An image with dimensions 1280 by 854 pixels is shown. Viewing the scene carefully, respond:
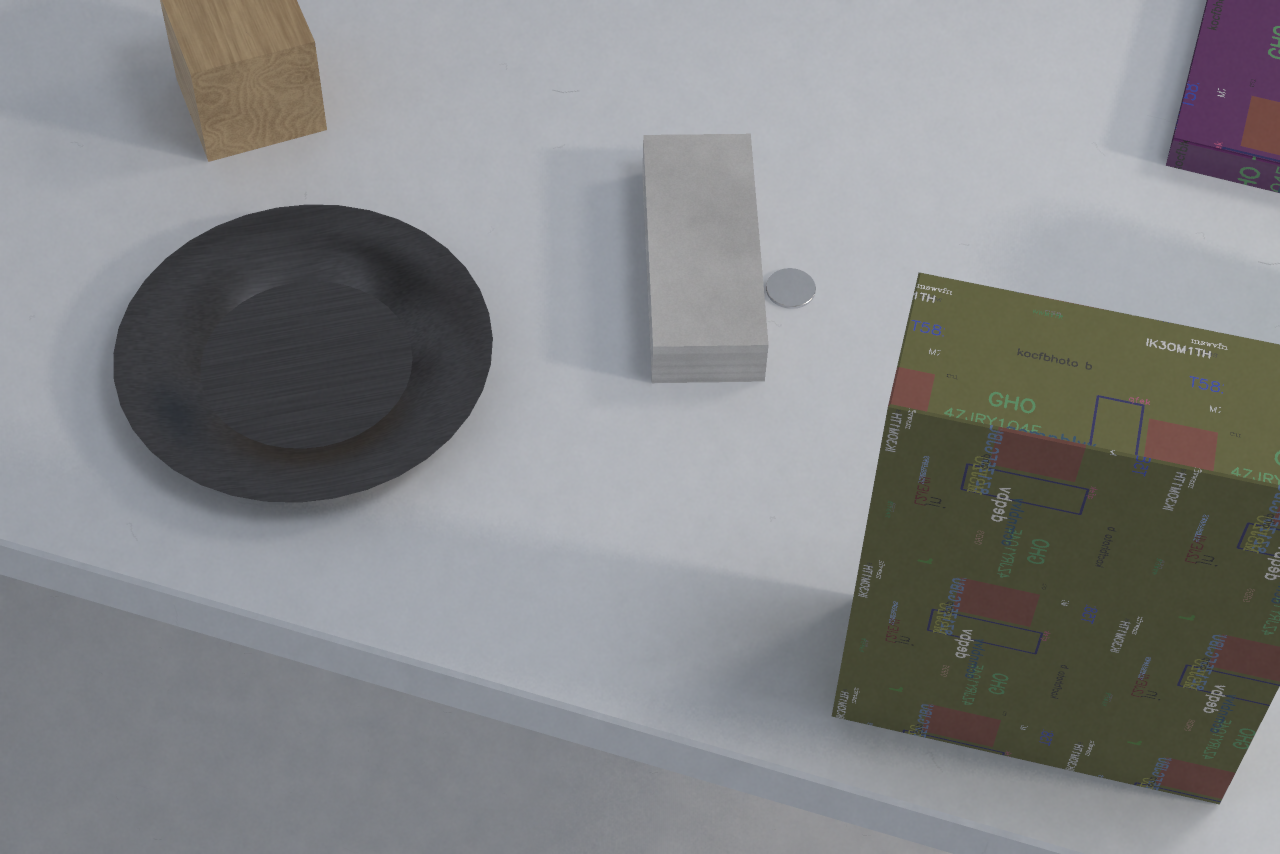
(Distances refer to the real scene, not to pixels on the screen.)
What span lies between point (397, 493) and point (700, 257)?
174 millimetres

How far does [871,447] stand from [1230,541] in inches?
10.08

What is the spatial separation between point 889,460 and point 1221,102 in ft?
1.364

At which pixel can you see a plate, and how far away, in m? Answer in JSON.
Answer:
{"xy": [302, 353], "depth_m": 0.995}

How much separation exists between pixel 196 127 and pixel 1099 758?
20.41 inches

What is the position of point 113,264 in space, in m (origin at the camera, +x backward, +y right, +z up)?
(-1.029, -0.242, 0.075)

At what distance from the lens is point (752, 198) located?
1024 mm

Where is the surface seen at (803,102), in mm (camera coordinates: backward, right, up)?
(-1097, 80, 159)

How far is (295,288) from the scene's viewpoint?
3.337 feet

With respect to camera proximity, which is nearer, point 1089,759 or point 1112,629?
point 1112,629

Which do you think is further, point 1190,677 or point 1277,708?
point 1277,708

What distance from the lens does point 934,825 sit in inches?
34.65

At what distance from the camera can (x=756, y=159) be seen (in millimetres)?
1074

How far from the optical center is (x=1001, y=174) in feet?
3.515

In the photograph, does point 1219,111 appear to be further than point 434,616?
Yes

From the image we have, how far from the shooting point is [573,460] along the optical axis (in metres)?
0.969

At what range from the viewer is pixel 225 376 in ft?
3.238

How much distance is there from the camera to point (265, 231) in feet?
3.359

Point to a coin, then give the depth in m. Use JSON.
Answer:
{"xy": [790, 288], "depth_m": 1.025}
